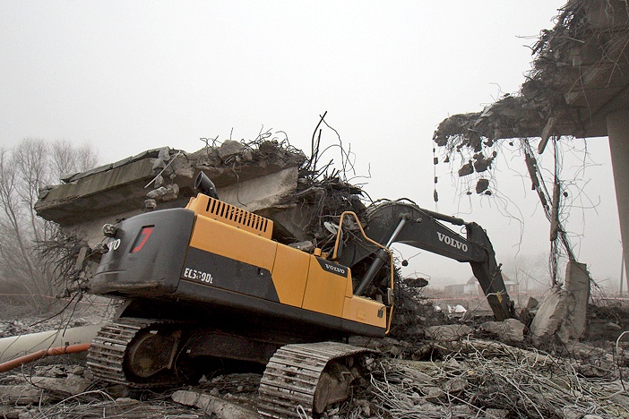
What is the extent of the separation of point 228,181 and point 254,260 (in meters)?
2.57

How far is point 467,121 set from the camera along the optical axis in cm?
783

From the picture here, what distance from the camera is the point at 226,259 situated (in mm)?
3126

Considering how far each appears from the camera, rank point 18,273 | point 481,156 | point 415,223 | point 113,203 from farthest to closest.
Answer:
point 18,273 → point 481,156 → point 113,203 → point 415,223

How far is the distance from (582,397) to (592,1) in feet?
15.4

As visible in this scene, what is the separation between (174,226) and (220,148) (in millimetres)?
2563

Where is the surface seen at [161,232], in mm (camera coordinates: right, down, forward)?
(-1042, 160, 3016)

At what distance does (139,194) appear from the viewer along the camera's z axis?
5.77 metres

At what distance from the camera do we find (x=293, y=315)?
346 centimetres

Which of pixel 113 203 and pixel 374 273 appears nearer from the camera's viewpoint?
pixel 374 273

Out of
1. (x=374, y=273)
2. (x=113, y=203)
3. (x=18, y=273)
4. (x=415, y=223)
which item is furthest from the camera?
(x=18, y=273)

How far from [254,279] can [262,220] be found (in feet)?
1.77

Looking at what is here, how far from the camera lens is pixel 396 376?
151 inches

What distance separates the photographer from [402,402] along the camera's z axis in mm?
3259

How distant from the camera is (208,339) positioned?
3.78 m

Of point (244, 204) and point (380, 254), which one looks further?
point (244, 204)

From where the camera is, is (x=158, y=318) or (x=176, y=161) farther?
(x=176, y=161)

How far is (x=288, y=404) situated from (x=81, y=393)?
1.91 m

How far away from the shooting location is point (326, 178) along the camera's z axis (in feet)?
18.0

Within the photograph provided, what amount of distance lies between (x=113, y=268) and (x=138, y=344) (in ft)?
2.65

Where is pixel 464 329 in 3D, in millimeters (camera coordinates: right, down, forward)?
(2017, 1606, 5586)

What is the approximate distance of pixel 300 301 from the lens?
3.51m

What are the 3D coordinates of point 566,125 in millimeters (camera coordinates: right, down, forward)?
(4539, -1504, 7467)
